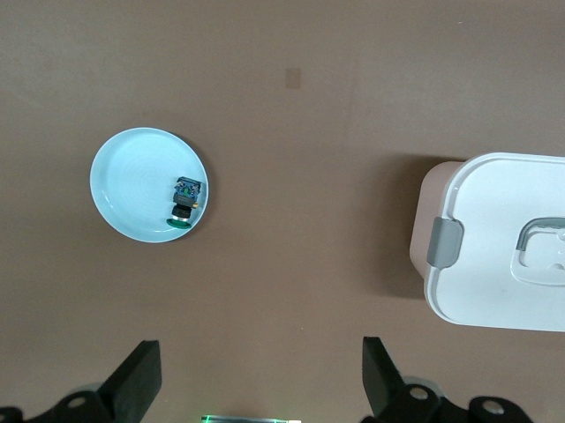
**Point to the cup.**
I can't spot any cup.

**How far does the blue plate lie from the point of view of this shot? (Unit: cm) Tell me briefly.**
55.1 centimeters from the camera.

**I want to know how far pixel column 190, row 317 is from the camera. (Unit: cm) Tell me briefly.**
61.4 centimeters or so.

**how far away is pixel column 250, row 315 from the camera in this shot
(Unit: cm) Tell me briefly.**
I'd estimate 61.7 centimeters.

